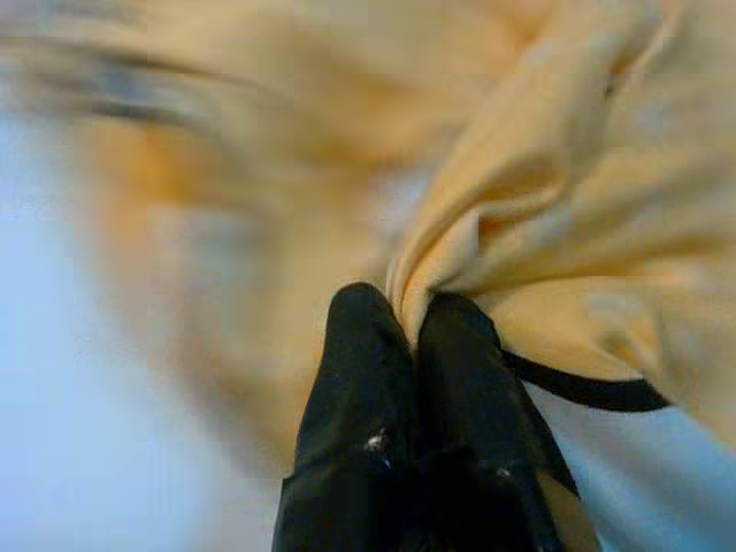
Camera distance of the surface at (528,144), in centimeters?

8.7 cm, roughly.

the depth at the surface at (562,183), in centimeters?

I'd say 8.9 cm.

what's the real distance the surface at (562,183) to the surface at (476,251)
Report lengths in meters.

They're about 0.022 m apart.

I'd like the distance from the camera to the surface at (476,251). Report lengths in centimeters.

8.7 cm or so.

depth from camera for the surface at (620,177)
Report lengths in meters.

I'd say 0.092 m.

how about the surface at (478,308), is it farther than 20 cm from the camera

no

